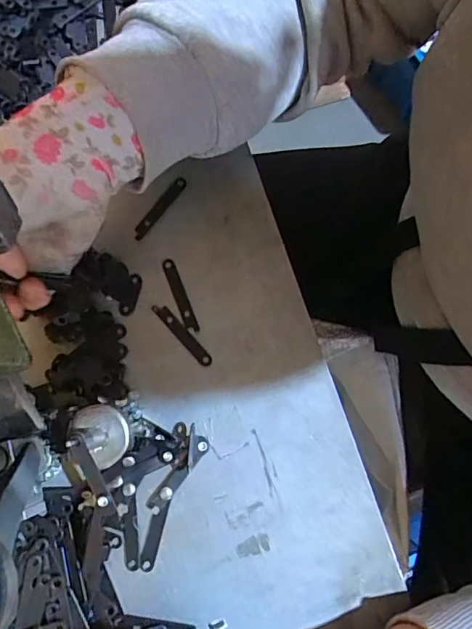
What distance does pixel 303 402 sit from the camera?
1.044 ft

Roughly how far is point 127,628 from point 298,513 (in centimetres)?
12.5

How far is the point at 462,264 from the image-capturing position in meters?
0.32

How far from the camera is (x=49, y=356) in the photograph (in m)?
0.34

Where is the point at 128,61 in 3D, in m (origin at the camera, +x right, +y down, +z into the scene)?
(-0.059, -0.137, 0.267)

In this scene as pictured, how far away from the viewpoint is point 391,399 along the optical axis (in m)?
0.53

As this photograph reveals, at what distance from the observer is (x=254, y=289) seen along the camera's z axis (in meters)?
0.33

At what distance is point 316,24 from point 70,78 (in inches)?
5.86

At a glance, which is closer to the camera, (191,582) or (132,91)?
(132,91)

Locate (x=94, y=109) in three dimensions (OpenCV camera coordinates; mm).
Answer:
(-74, -107, 257)

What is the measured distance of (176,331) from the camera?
0.33m

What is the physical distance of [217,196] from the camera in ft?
1.13

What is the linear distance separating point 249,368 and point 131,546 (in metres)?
0.13

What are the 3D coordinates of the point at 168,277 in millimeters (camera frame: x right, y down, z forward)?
(-47, -25, 339)

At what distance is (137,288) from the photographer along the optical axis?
1.111 ft

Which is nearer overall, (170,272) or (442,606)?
(442,606)

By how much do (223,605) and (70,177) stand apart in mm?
266

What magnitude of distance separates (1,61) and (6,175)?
0.18 m

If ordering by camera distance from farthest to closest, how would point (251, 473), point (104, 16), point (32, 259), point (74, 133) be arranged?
point (104, 16), point (251, 473), point (32, 259), point (74, 133)

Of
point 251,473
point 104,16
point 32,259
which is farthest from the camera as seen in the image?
point 104,16

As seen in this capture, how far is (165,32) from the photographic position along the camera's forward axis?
27.1 centimetres

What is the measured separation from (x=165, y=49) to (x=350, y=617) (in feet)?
1.14
